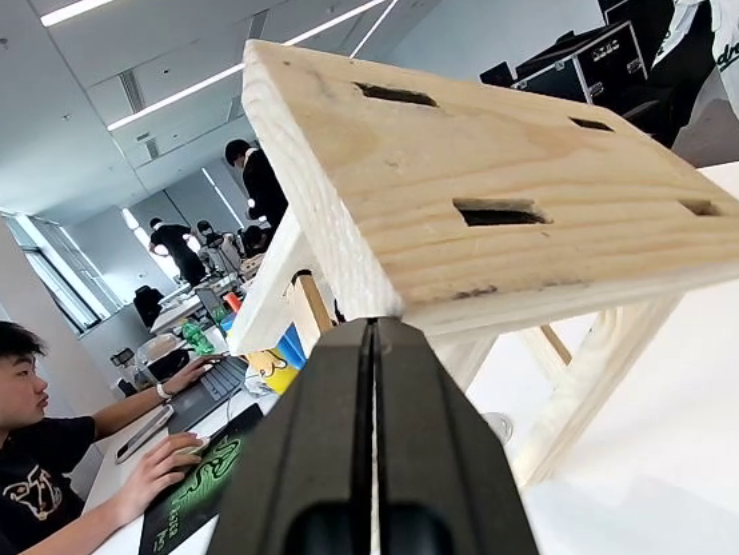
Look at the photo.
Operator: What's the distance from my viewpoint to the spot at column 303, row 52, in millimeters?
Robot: 184 mm
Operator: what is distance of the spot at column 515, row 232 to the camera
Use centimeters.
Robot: 13.5 cm
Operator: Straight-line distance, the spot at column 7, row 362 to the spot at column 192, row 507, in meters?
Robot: 0.596 m
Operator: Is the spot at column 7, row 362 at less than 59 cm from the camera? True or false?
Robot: False
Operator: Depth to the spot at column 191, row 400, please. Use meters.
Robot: 1.052 m
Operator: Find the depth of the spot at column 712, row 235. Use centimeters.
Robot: 16.8 cm
